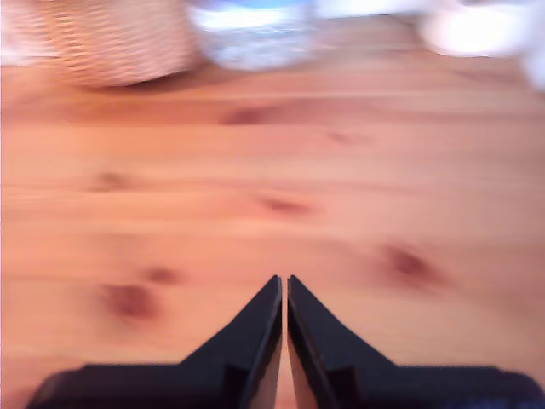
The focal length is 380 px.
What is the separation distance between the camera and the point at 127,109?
43.7 centimetres

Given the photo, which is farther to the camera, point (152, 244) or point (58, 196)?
point (58, 196)

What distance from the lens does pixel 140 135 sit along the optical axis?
0.40 metres

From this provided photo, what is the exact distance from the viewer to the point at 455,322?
0.24m

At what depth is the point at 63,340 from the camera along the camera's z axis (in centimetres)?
25.8

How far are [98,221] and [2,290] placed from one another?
0.271 ft

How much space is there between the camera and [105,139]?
15.87 inches

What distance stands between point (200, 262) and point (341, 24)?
0.41 meters

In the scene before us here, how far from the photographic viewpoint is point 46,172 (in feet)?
1.23

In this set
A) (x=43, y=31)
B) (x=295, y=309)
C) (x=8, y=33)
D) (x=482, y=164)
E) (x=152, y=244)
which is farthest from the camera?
(x=8, y=33)

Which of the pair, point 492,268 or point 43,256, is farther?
point 43,256

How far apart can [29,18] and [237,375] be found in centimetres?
45.2

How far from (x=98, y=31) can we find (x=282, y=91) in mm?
195

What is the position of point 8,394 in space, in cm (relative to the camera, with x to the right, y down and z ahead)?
(-16.6, 11.6, 23.5)

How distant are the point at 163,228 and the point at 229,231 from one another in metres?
0.06

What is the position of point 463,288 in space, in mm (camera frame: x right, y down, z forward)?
(124, 55, 260)

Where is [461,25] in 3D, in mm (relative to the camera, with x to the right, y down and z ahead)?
(198, -194, 417)

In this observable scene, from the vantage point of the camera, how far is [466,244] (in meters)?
0.28

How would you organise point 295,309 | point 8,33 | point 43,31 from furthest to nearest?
point 8,33, point 43,31, point 295,309

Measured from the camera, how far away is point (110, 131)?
41.2cm

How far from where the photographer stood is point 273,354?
0.10 m

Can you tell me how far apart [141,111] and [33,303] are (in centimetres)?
23.5

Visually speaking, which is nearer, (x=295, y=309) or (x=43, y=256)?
(x=295, y=309)
